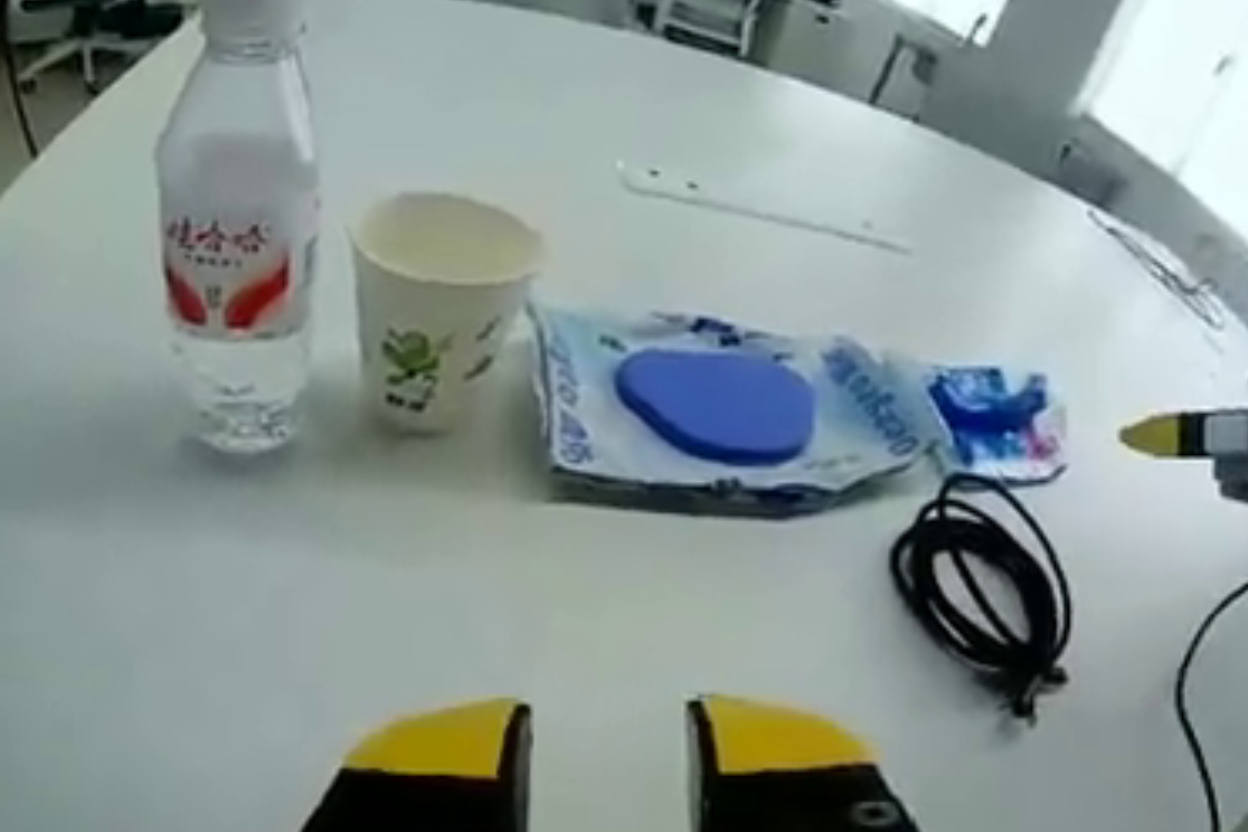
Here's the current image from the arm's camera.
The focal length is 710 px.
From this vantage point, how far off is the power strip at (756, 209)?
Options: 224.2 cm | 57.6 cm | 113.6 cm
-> 57.6 cm
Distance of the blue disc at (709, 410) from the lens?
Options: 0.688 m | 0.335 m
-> 0.335 m
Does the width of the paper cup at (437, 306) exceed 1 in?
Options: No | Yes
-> Yes
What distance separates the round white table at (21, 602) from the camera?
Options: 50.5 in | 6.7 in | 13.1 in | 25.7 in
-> 6.7 in
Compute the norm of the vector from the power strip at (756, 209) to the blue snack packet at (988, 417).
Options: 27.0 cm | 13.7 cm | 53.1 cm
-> 27.0 cm
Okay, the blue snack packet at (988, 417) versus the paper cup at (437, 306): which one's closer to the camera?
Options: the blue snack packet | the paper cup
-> the paper cup
